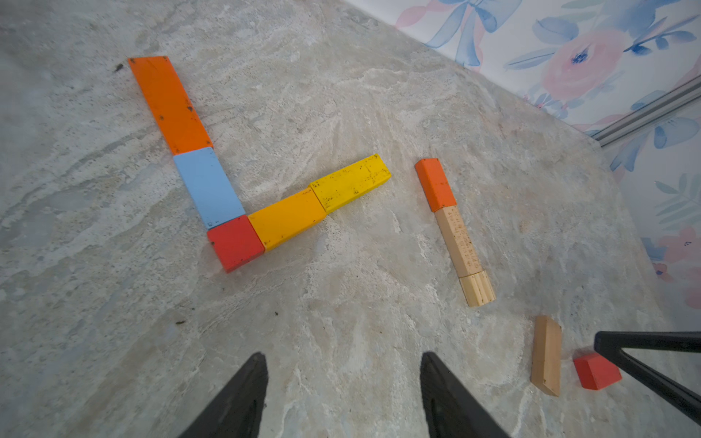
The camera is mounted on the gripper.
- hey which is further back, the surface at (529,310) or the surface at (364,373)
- The surface at (529,310) sits farther back.
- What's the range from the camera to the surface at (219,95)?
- It's 0.23 m away.
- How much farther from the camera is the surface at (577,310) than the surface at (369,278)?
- The surface at (577,310) sits 0.11 m further back.
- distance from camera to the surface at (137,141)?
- It's about 0.19 m away.
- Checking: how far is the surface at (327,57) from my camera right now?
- It's roughly 0.31 m from the lens.
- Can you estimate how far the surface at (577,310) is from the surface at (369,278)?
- It's about 0.33 m.
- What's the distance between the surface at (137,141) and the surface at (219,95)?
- Roughly 0.08 m in a straight line.
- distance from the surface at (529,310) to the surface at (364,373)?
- Just about 0.23 m.
